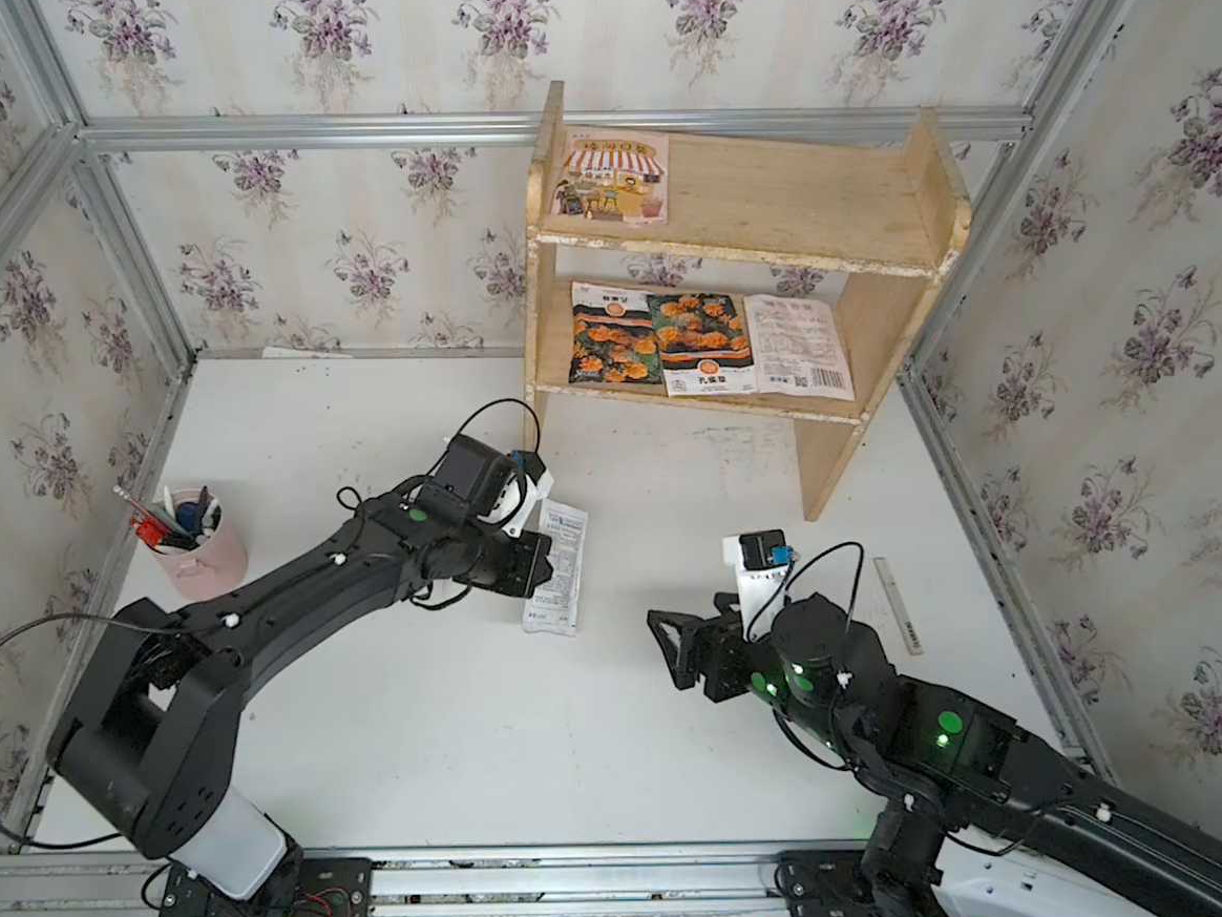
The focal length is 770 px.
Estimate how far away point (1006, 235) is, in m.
1.053
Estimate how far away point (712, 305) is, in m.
0.982
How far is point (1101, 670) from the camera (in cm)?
90.3
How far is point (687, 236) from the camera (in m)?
0.735
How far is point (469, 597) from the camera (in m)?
0.953
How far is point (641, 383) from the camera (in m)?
0.895
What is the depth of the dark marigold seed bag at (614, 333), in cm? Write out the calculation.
Real size ≈ 11.4 cm
Opposite edges: (568, 333), (659, 333)
Size in the image = 659 − 568 = 91 px
Depth = focal length × real size / size in the image = 770 × 11.4 / 91 = 96.5 cm
